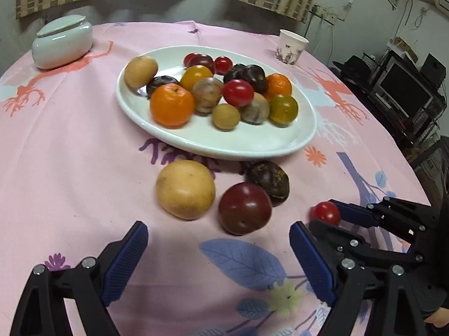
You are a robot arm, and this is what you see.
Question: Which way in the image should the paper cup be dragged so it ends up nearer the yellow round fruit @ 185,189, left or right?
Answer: Left

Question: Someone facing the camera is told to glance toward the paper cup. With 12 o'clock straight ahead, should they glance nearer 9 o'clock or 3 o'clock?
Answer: 9 o'clock

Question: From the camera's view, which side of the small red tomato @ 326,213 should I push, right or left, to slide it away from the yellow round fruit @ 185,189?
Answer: Left

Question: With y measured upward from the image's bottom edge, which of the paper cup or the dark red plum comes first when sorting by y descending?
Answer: The paper cup

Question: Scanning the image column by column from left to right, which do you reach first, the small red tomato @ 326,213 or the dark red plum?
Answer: The dark red plum

